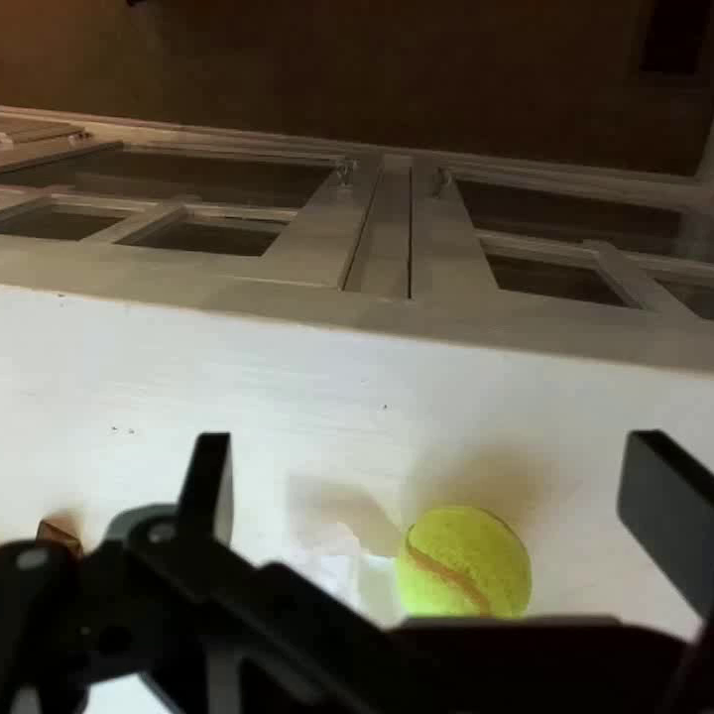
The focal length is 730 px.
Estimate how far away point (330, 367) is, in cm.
35.2
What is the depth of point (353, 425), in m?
0.362
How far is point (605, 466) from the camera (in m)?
0.351
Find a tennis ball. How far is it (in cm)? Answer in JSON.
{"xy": [463, 566], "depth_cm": 32.5}
